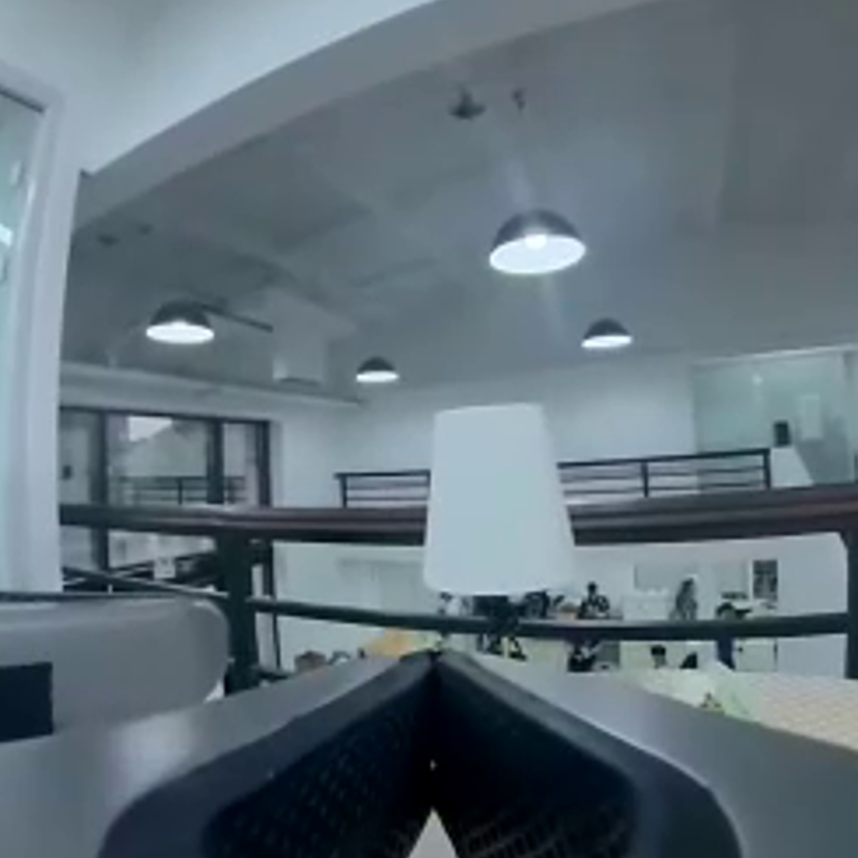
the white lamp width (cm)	12.8
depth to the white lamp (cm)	46.6
